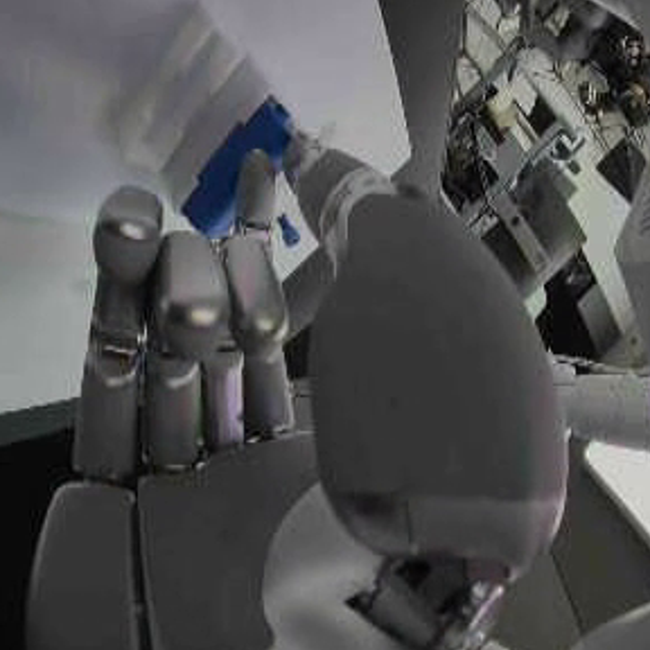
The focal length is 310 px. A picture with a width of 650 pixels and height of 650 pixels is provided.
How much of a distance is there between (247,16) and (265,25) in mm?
10

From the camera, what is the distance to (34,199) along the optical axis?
0.279ft

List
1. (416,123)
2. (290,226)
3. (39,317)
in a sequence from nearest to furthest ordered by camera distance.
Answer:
(39,317), (290,226), (416,123)

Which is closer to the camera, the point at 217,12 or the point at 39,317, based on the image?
the point at 217,12

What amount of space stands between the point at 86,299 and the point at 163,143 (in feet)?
0.378

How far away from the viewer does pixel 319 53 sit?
0.411 ft

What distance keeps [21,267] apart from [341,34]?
0.633 feet

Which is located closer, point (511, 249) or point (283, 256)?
point (283, 256)

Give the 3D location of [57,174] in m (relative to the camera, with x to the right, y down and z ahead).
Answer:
(-0.110, -0.045, 0.086)

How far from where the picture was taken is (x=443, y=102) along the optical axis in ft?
0.851

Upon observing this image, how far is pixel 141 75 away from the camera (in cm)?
8.1

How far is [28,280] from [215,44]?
14.0cm

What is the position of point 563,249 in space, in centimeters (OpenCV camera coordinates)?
(101.4, -20.9, 105.6)

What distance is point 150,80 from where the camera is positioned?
0.084 m

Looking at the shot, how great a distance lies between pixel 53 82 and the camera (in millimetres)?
60

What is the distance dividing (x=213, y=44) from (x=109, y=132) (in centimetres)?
5.2

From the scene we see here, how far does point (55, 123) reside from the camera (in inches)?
2.77

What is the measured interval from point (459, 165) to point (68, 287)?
1409 millimetres

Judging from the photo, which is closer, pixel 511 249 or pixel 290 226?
pixel 290 226

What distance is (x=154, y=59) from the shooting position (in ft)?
0.263

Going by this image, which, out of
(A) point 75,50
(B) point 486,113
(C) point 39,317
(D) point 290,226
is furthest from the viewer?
(B) point 486,113

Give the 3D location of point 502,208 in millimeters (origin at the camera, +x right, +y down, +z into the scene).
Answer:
(757, -362, 1125)

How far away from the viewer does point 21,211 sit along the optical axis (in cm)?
8.3
